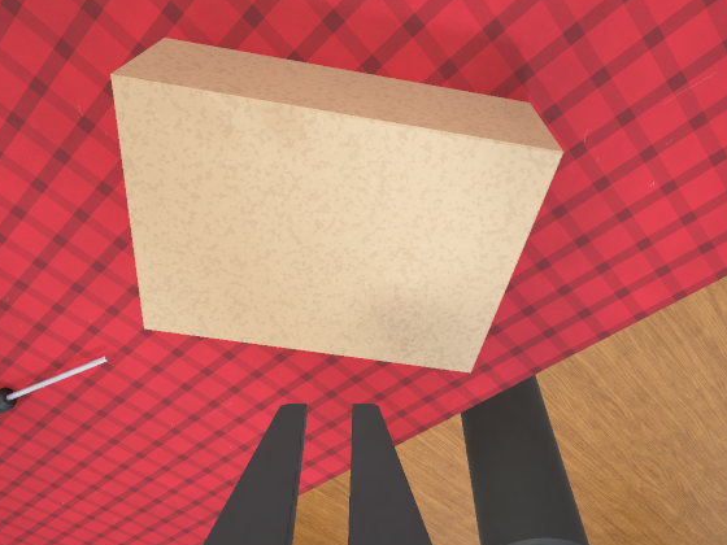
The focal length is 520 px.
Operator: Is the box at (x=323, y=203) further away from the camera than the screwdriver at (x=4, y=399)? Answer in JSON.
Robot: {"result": false}
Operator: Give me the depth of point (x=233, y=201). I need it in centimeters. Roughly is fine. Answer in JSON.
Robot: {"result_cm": 19}
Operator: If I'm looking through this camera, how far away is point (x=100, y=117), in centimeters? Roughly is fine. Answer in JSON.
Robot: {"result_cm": 23}
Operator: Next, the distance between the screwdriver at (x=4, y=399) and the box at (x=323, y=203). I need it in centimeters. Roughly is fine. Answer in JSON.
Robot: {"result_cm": 28}
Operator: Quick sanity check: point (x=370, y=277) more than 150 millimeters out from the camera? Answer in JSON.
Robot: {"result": true}
